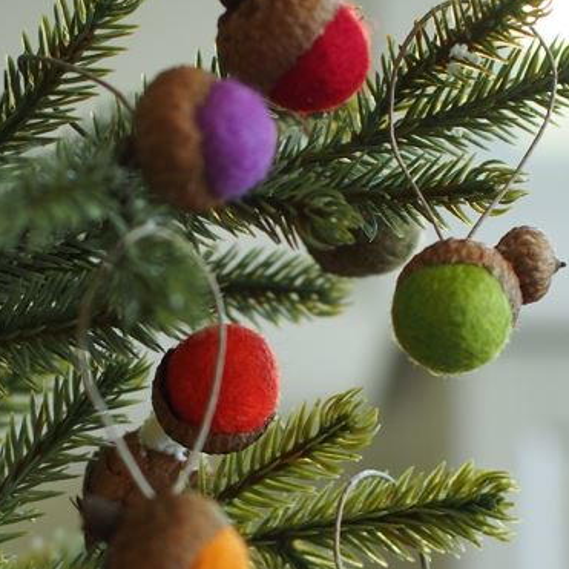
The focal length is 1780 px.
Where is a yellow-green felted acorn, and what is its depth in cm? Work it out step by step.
Pixel: (467, 298)
Edge pixels: (401, 345), (548, 243)
Apparent span = √((548 − 401)² + (345 − 243)²) = 179 px
True span ≈ 3.7 cm
Distance = focal length × true span ÷ apparent span = 1780 × 3.7 ÷ 179 = 36.8 cm
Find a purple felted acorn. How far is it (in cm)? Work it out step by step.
Pixel: (203, 138)
Edge pixels: (140, 100), (264, 177)
Apparent span = √((264 − 140)² + (177 − 100)²) = 146 px
True span ≈ 2.7 cm
Distance = focal length × true span ÷ apparent span = 1780 × 2.7 ÷ 146 = 32.9 cm
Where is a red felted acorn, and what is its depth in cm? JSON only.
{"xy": [292, 40], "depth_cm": 35.1}
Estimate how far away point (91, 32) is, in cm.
39.5
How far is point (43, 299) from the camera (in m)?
0.388
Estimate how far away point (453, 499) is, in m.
0.410
